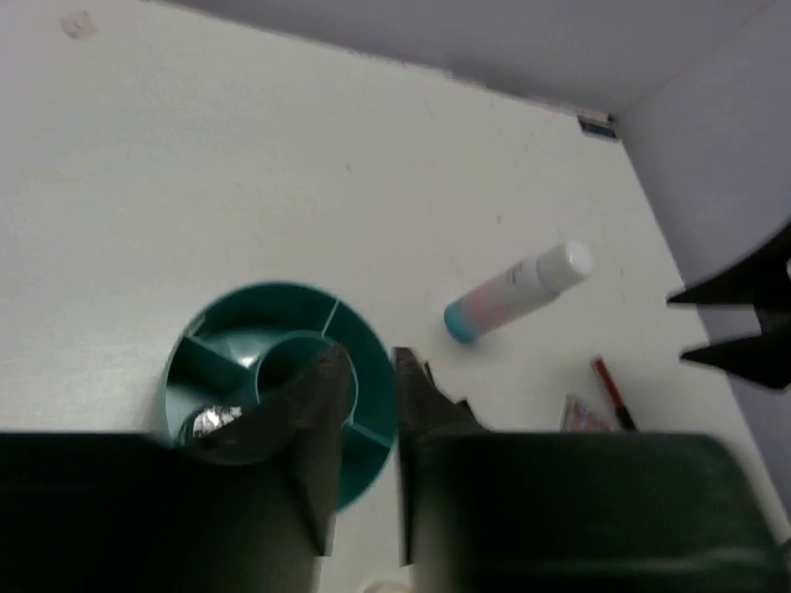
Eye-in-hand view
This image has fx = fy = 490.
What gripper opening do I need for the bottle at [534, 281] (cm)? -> 4.2 cm
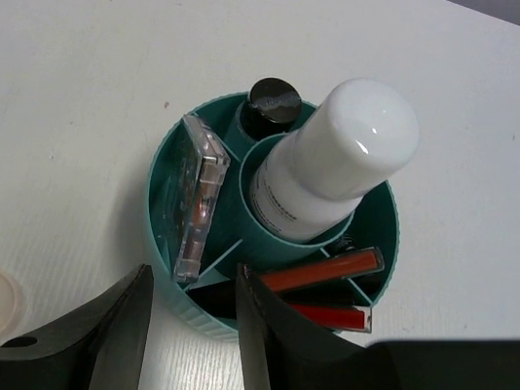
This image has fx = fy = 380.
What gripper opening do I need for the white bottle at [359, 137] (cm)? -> 3.3 cm
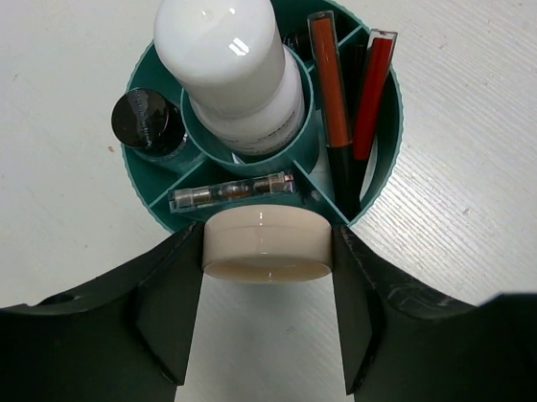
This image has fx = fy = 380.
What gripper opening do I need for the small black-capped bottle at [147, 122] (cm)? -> 3.1 cm
